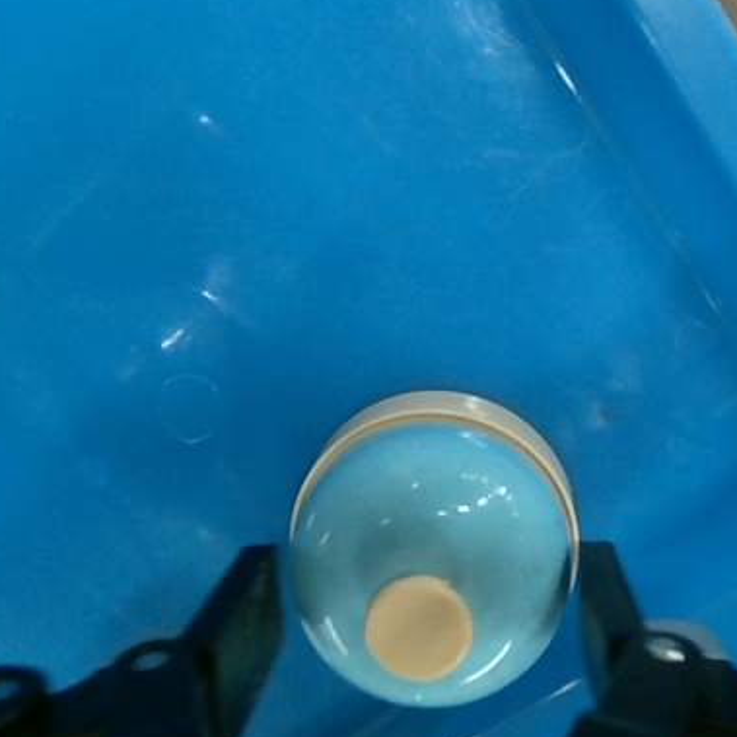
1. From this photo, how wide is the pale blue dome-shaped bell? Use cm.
5.9
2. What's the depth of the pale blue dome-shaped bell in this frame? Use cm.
13.8
